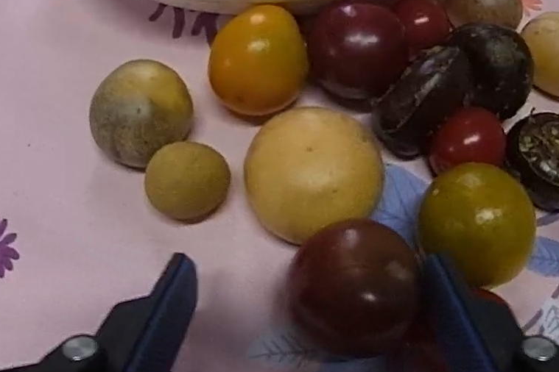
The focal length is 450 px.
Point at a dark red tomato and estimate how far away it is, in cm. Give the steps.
Location: (356, 294)
Edge pixels: (284, 288), (419, 288)
Apparent span = 419 - 284 = 135 px
True span ≈ 3.6 cm
Distance = focal length × true span / apparent span = 450 × 3.6 / 135 = 12.0 cm
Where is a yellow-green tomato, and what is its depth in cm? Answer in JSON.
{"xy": [476, 224], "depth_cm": 12.3}
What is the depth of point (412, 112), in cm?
14.9
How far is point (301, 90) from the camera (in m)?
0.173
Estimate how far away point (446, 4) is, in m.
0.213
